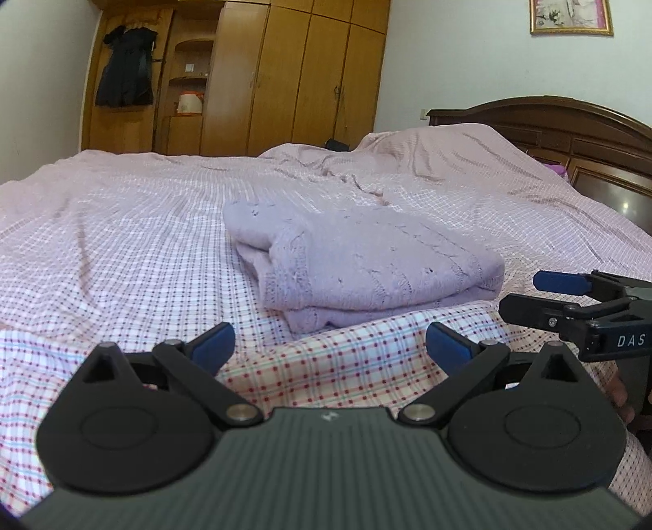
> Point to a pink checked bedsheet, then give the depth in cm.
(102, 253), 23.1 cm
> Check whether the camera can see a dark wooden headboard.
yes
